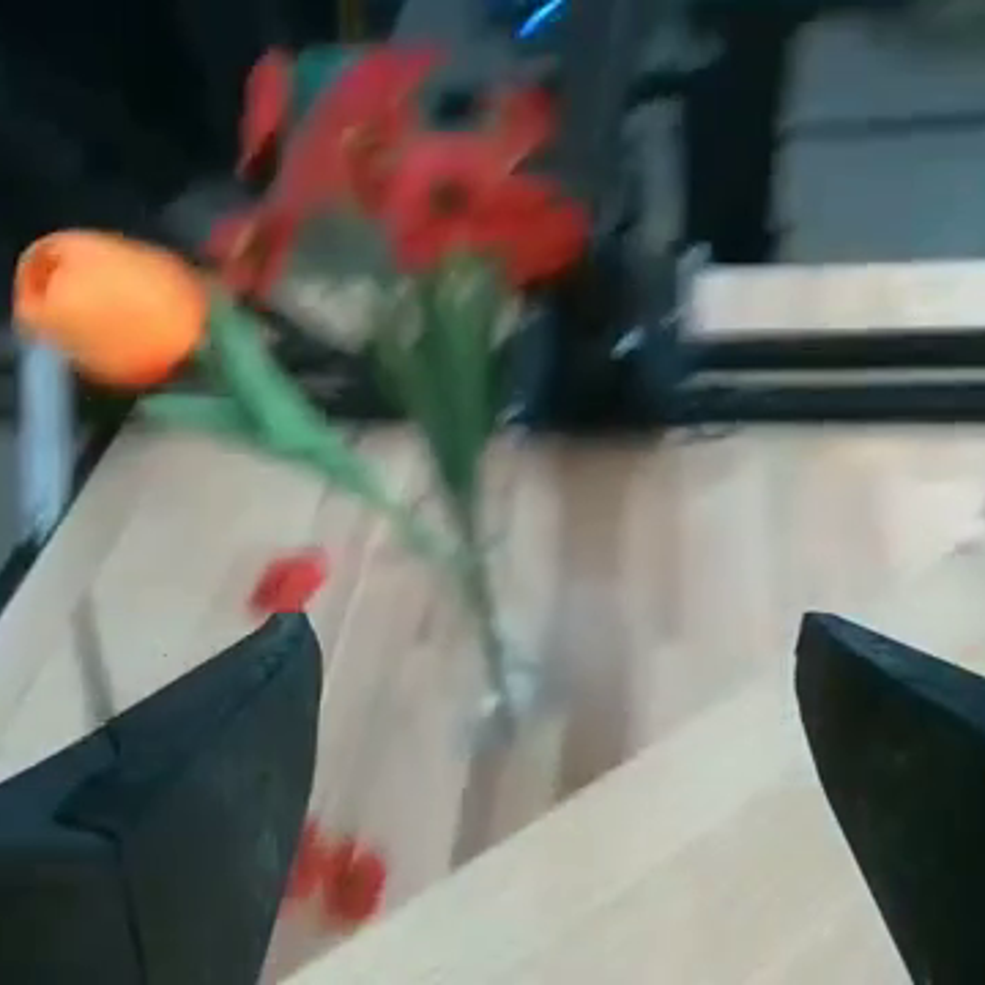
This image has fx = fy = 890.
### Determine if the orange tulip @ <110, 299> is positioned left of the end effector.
yes

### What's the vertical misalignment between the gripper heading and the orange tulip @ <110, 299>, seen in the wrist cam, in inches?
up 1.0 in

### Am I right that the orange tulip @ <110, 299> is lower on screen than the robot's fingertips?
no

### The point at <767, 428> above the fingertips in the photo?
yes

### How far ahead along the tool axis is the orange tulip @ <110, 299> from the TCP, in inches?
4.8 in

